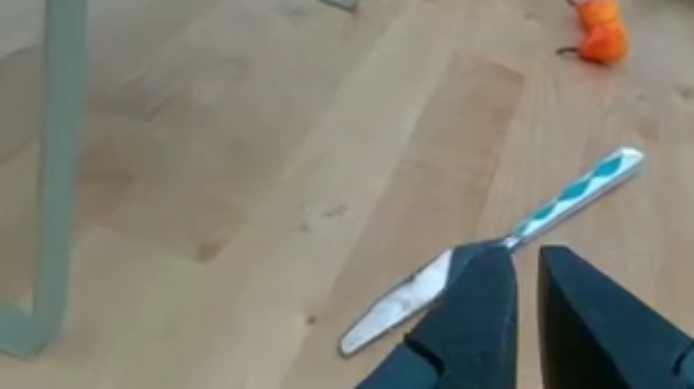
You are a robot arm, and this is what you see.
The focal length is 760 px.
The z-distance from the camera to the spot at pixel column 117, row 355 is 26 cm.
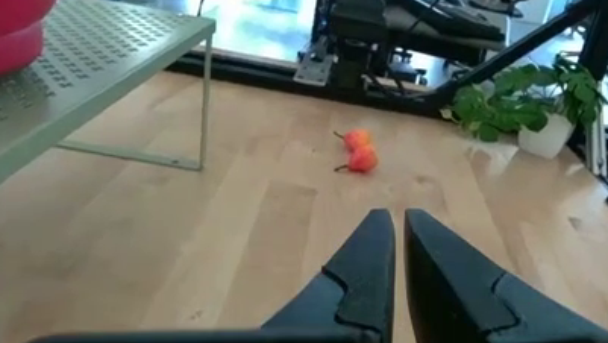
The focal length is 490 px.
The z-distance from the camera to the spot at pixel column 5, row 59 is 23 cm.
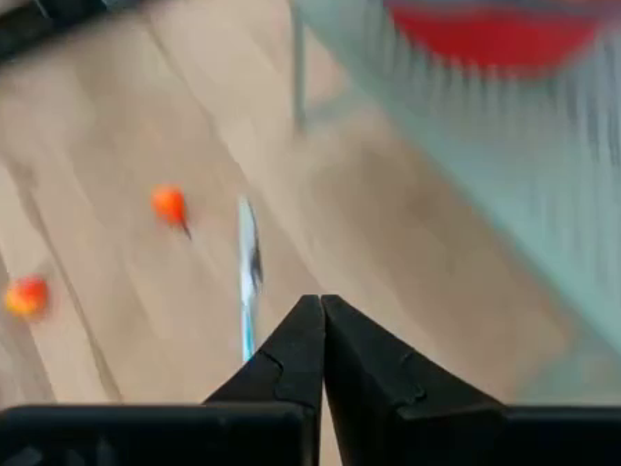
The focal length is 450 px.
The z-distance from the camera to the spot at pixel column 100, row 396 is 35 cm.
